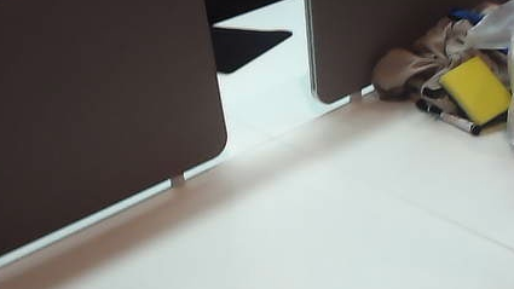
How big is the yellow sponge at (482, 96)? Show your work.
Actual size ≈ 10.2 cm
Endpoints: (457, 66), (497, 115)
Apparent size = √((497 − 457)² + (115 − 66)²) = 63 px
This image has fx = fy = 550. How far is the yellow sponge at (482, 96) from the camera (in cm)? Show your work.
Distance from the camera = focal length × actual size ÷ apparent size = 550 × 10.2 ÷ 63 = 89.0 cm
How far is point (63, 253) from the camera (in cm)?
77.6
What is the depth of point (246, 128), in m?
1.026
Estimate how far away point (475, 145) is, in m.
0.864
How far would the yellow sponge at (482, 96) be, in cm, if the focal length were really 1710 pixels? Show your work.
Distance from the camera = focal length × actual size ÷ apparent size = 1710 × 10.2 ÷ 63 = 276.9 cm
